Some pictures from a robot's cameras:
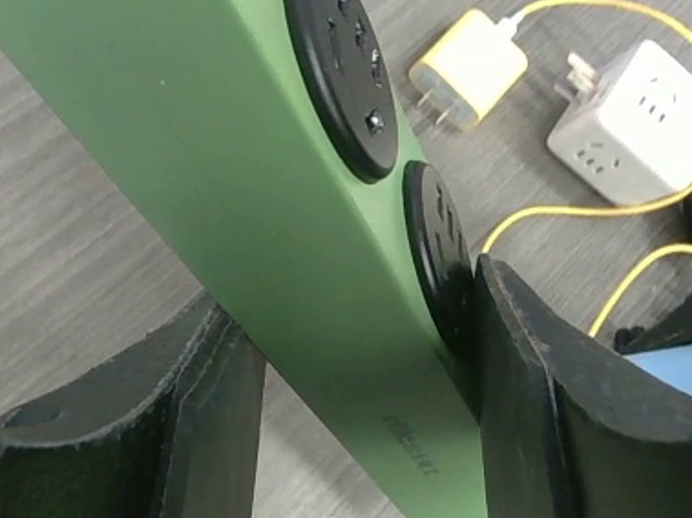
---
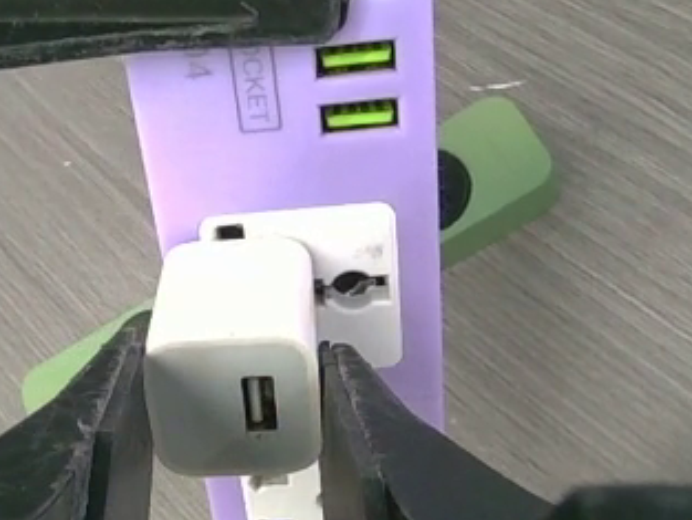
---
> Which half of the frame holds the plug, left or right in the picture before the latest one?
right
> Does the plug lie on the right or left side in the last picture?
left
